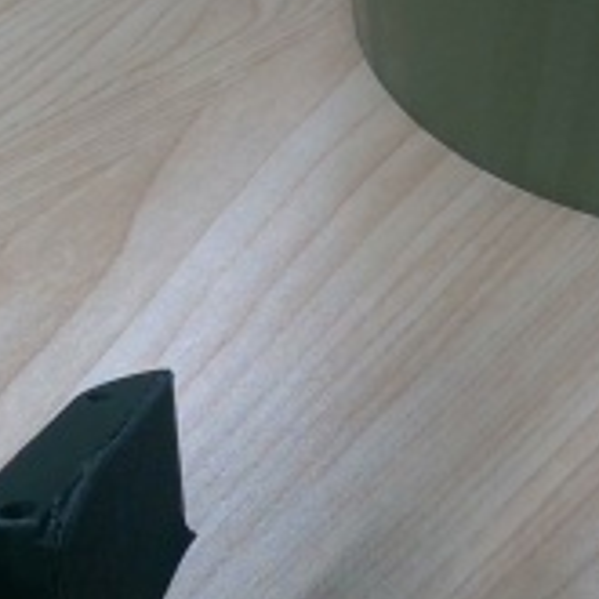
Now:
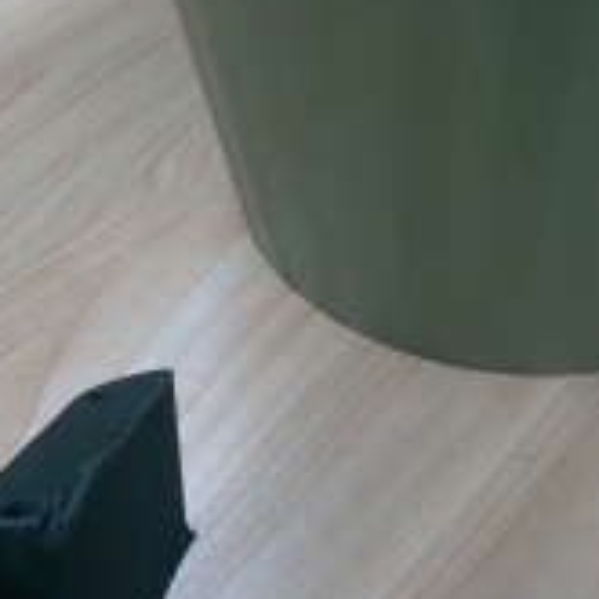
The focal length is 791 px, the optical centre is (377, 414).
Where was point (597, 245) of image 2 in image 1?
out of view
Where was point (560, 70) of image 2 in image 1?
out of view
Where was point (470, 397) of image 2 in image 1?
out of view
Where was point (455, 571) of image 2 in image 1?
out of view
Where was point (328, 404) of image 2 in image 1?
[466, 252]
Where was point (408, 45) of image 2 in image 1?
out of view
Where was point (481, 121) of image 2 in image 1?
out of view
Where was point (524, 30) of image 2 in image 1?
out of view
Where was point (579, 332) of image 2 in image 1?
out of view
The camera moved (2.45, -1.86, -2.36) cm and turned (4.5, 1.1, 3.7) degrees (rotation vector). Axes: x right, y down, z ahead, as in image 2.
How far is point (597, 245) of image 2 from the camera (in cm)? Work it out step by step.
In image 1: out of view, so can't triangulate
Depth by eye ≈ 14.9 cm
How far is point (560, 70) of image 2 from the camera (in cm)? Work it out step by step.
In image 1: out of view, so can't triangulate
Depth by eye ≈ 11.8 cm
